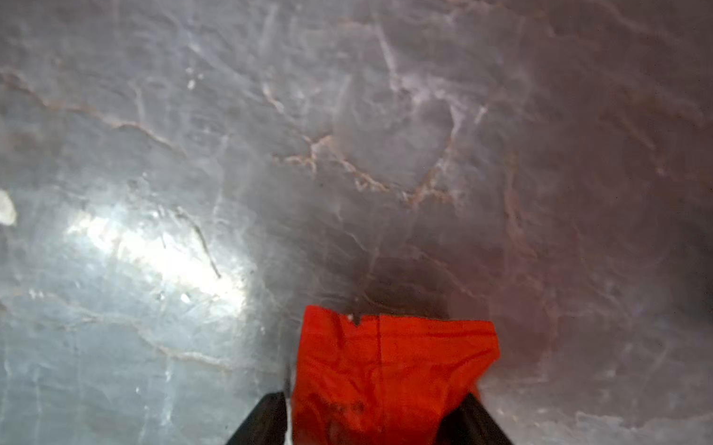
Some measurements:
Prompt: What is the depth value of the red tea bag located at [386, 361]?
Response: 77 mm

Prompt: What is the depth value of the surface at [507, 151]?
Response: 90 mm

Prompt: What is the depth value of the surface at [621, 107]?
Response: 90 mm

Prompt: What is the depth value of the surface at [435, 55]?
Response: 83 mm

